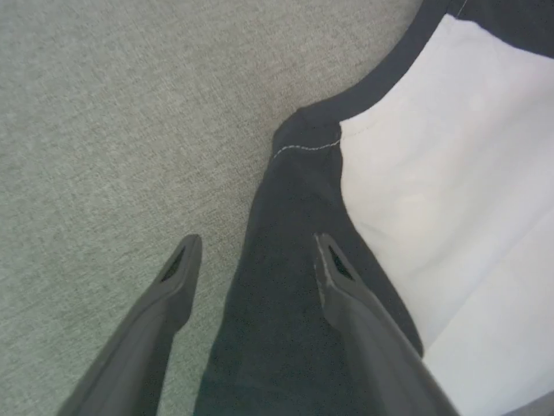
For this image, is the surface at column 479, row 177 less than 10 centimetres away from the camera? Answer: No
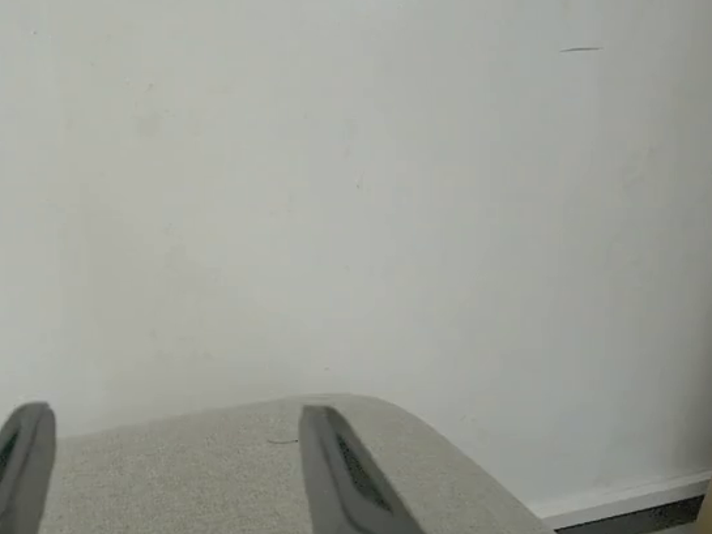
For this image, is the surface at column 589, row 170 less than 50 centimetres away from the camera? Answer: No
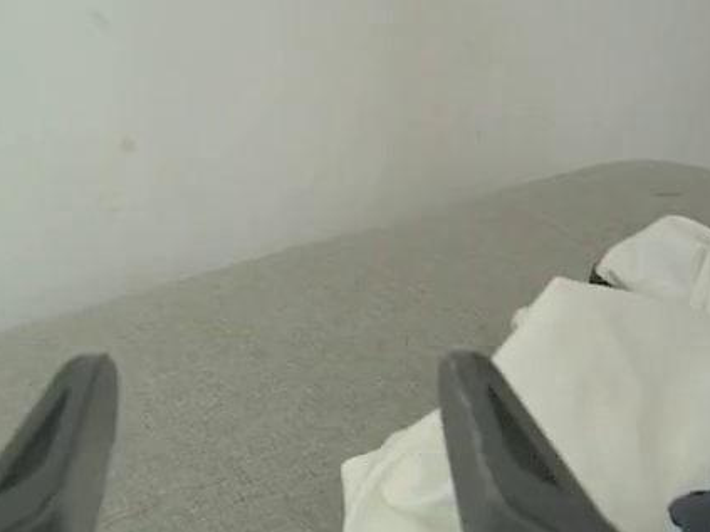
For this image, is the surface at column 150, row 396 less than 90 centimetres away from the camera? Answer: Yes
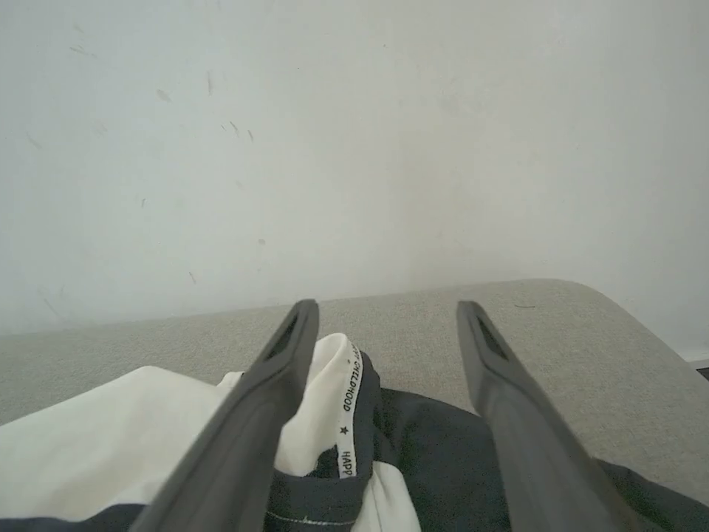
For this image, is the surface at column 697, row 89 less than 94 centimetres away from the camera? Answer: Yes
